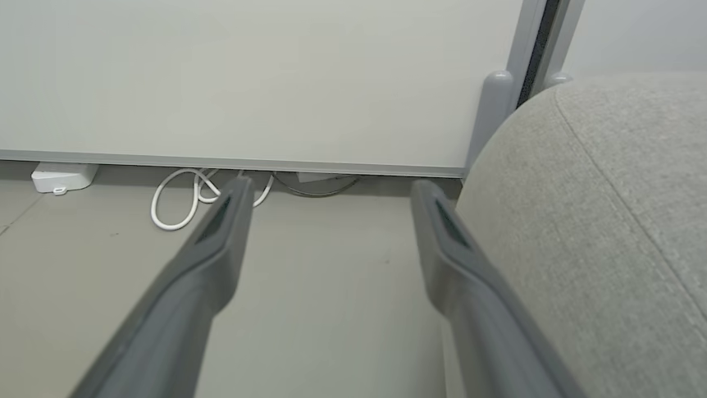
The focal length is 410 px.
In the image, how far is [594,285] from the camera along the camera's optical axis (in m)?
0.17

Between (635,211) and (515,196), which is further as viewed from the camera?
(515,196)

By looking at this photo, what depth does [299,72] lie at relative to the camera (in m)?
0.56

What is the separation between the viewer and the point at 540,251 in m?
0.21

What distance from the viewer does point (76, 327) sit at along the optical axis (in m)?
0.50

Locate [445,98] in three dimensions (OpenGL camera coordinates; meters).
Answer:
(0.132, 0.146, -0.578)

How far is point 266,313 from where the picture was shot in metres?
0.53

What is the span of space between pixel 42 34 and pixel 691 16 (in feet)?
2.85

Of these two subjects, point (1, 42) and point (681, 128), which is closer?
point (681, 128)

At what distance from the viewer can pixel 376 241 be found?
0.64 meters

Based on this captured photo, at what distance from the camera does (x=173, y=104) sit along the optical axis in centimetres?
59.1

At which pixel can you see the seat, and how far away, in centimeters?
(674, 206), 17.1 centimeters

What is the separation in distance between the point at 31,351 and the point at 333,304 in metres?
0.37

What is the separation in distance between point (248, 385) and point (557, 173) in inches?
15.54

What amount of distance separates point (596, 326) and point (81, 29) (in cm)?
65.7

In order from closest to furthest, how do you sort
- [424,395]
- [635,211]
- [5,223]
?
[635,211]
[424,395]
[5,223]

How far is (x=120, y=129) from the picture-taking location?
2.041 ft

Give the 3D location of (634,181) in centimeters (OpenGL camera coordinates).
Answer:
(13.1, 0.8, -19.1)
